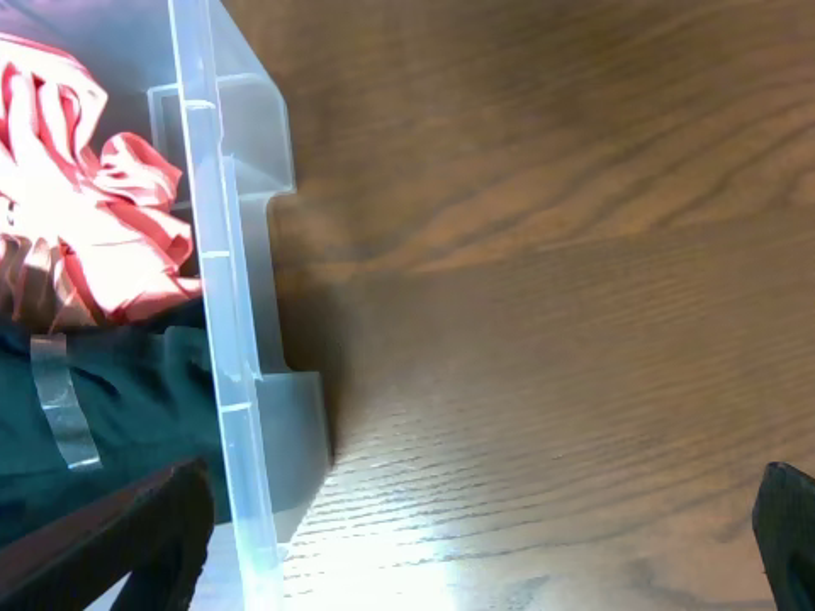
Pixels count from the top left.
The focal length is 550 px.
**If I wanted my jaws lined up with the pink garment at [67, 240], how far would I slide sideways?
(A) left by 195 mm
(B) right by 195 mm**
(A) left by 195 mm

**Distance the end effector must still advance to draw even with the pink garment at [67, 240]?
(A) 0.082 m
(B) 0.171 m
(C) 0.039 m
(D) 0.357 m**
(B) 0.171 m

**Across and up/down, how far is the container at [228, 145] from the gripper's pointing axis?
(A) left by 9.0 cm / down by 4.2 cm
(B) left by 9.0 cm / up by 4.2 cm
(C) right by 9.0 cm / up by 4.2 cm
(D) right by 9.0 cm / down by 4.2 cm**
(B) left by 9.0 cm / up by 4.2 cm

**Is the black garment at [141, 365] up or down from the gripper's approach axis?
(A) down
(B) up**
(A) down

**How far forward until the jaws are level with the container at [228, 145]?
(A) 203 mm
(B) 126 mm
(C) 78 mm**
(B) 126 mm

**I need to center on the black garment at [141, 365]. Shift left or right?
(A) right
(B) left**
(B) left

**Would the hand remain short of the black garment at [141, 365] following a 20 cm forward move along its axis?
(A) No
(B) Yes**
(A) No

